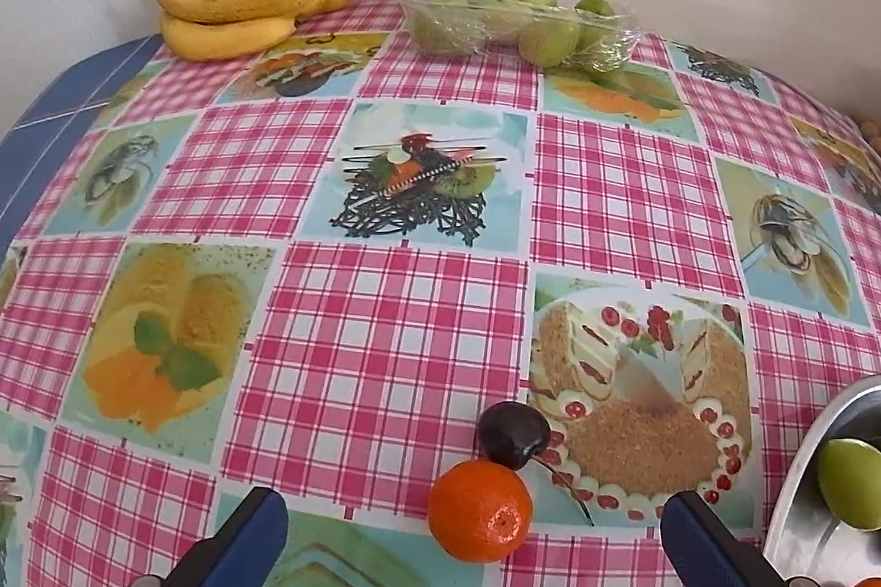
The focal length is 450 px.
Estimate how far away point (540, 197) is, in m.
0.231
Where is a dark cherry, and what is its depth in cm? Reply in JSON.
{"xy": [513, 433], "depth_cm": 16.1}
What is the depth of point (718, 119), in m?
0.274
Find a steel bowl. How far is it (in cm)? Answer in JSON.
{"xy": [807, 542], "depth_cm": 15.9}
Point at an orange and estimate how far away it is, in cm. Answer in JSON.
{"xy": [481, 506], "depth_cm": 14.0}
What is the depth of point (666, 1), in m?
0.300
